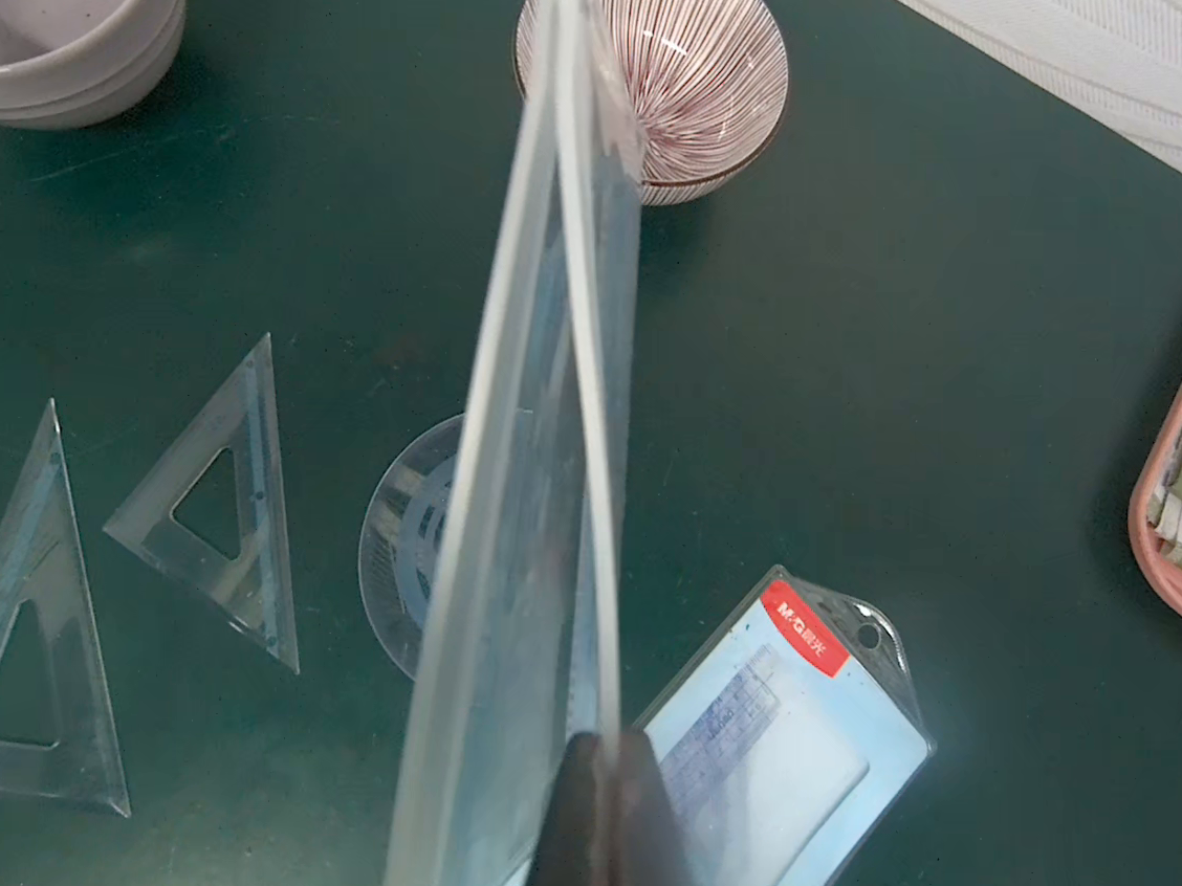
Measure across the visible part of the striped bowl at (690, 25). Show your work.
True span ≈ 7.1 cm
Opposite edges: (624, 75), (780, 36)
Span in pixels = √((780 - 624)² + (75 - 36)²) = 161 px
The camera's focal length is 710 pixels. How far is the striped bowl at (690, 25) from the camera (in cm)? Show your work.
Distance from the camera = focal length · true span / span in pixels = 710 · 7.1 / 161 = 31.3 cm
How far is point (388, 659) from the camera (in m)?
0.260
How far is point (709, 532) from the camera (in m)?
0.291
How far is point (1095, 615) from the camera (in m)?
0.305
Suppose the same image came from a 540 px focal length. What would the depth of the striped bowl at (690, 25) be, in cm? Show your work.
Distance from the camera = focal length · true span / span in pixels = 540 · 7.1 / 161 = 23.8 cm
